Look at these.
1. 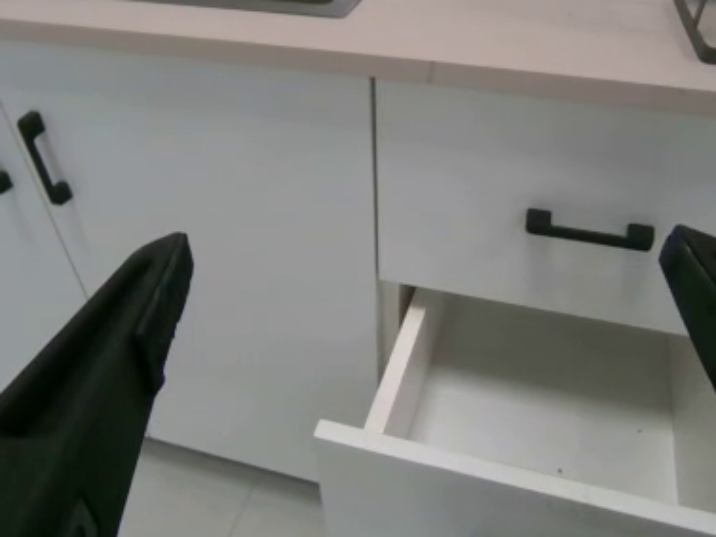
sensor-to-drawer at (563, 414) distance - 666 mm
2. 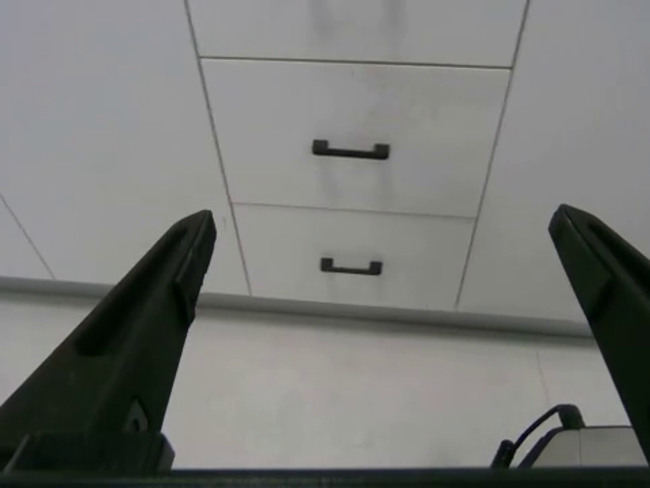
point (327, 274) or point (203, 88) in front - point (203, 88)
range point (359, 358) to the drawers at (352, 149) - 399 mm
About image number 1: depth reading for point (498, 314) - 773 mm
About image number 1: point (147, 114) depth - 564 mm
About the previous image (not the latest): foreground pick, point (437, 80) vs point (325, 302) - point (437, 80)
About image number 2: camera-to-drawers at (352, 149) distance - 556 mm
